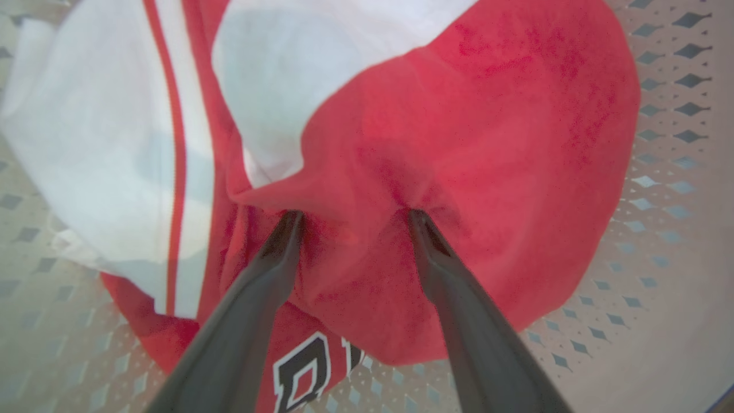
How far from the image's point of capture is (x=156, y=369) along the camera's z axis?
0.130 m

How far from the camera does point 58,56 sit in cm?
9.1

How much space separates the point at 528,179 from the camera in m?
0.137

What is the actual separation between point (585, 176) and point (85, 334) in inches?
9.76

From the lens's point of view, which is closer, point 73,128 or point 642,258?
point 73,128

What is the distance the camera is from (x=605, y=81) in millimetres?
129

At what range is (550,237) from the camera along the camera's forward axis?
5.81 inches

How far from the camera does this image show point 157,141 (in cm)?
10.0

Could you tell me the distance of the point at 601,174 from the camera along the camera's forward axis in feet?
0.484

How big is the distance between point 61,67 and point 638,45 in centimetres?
23.7

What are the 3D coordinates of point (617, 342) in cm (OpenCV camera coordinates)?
(11.6, 6.7, 12.4)

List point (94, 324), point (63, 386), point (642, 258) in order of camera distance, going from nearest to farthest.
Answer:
point (63, 386)
point (94, 324)
point (642, 258)

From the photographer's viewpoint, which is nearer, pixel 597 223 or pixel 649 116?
pixel 649 116

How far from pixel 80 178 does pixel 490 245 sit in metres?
0.169

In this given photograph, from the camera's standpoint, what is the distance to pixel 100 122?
0.329 feet

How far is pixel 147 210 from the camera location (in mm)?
106

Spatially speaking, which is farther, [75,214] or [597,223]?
[597,223]

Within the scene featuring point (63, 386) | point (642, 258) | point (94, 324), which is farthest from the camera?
point (642, 258)

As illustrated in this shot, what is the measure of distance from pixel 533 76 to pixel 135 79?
0.541ft

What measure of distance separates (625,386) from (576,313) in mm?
38

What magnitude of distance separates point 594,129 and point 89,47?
218 mm

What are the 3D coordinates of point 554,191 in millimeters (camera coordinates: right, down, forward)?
(99, -3, 146)

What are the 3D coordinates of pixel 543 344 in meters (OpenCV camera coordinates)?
(0.089, 0.074, 0.138)
